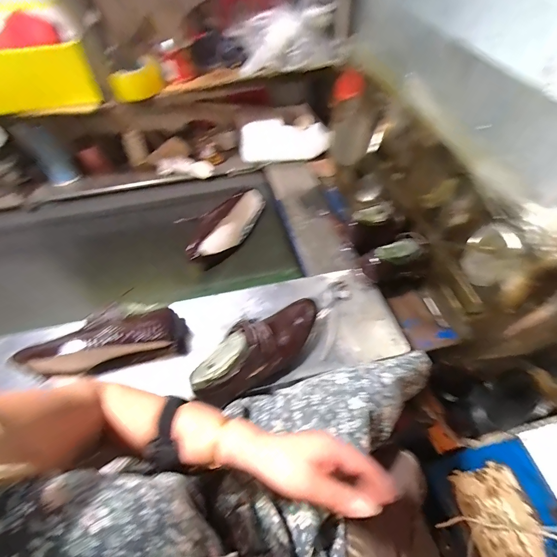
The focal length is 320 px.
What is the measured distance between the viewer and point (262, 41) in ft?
2.552

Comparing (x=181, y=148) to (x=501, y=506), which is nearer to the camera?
(x=501, y=506)

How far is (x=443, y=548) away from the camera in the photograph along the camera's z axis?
1039mm

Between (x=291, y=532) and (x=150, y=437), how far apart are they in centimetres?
24.6

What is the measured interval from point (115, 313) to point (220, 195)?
0.520 m

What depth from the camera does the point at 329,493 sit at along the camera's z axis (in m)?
0.305

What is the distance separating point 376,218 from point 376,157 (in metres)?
0.239

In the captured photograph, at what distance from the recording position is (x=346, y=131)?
934 millimetres

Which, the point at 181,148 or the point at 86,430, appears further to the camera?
the point at 181,148

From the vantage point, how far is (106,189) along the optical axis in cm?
95.4

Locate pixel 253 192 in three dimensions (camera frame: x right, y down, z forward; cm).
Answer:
(-6.9, -23.6, 87.5)

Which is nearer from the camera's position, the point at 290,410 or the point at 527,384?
the point at 290,410

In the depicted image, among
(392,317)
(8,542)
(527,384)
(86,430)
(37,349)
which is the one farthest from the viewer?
(527,384)

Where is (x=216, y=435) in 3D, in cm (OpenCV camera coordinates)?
(-6.7, 16.9, 34.5)

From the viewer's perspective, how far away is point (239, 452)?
0.332 m

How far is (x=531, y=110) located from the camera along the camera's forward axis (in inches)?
15.63

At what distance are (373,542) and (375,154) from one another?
864mm

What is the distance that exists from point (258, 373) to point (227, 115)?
997 millimetres

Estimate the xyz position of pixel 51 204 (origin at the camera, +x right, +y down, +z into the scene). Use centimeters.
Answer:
(-65.0, -21.0, 91.1)

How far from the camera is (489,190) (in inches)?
19.89

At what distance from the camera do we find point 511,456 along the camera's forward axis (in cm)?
69.3

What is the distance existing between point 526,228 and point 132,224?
2.954ft

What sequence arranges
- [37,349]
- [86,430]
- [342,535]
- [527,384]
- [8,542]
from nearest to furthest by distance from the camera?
1. [8,542]
2. [86,430]
3. [342,535]
4. [37,349]
5. [527,384]
